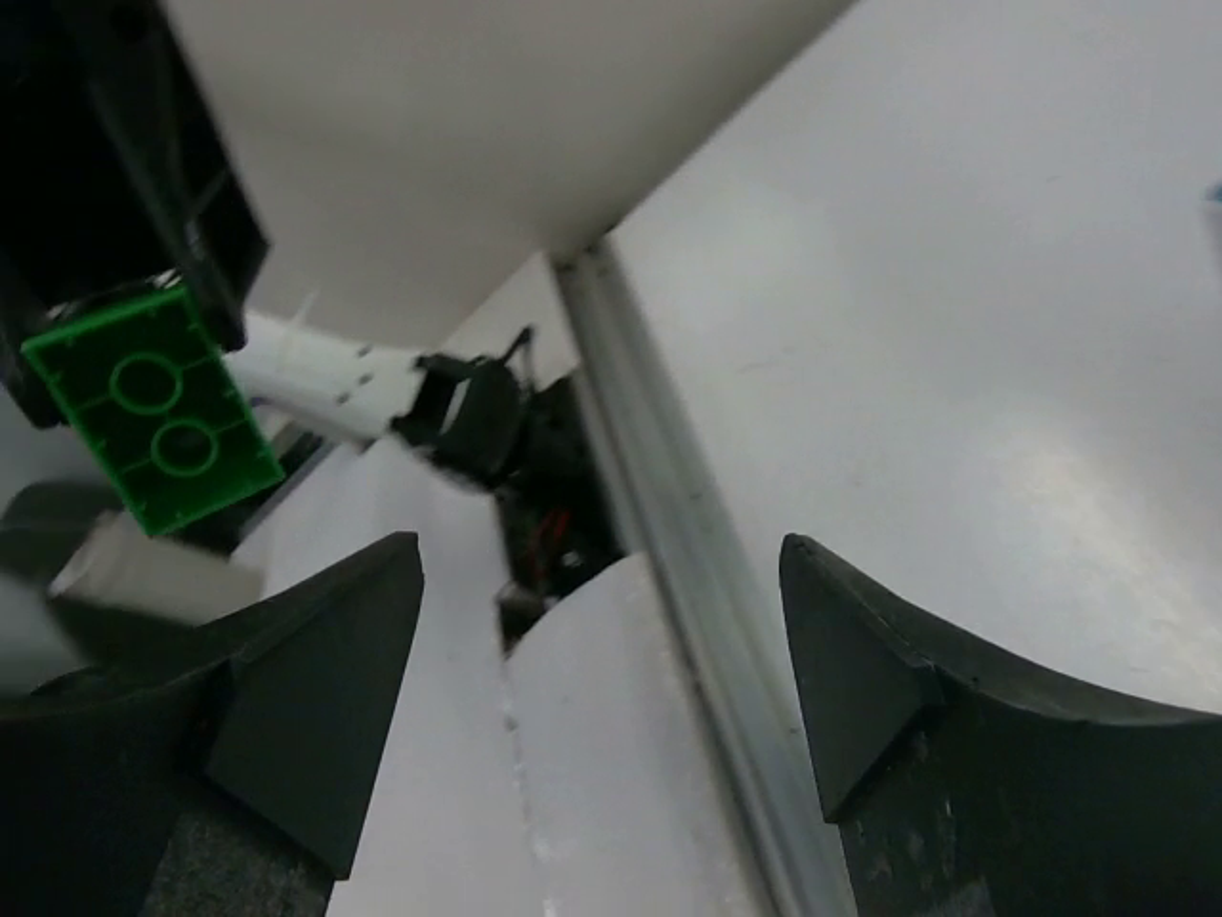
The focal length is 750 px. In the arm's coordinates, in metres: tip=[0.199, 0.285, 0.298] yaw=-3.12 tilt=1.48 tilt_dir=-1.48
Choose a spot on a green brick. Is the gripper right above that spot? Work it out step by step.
Green brick: pixel (138, 377)
Where the gripper would land: (1011, 767)
Gap right in the image ≈ -0.071 m
Gap up in the image ≈ 0.036 m
Image right, in the arm's axes = (cos(yaw), sin(yaw)) = (cos(-3.12), sin(-3.12)) = (-1.000, -0.022)
Image up, in the arm's axes = (-sin(yaw), cos(yaw)) = (0.022, -1.000)
Move = gap right * image right + gap up * image up = -0.071 * (-1.000, -0.022) + 0.036 * (0.022, -1.000) = (0.072, -0.034) m
New position = tip + move = (0.199, 0.285) + (0.072, -0.034) = (0.271, 0.251) m
Length of the move = sqrt(0.072^2 + (-0.034)^2) = 0.080 m
Lined up (within 0.02 m)? 0.080 >= 0.02, so no
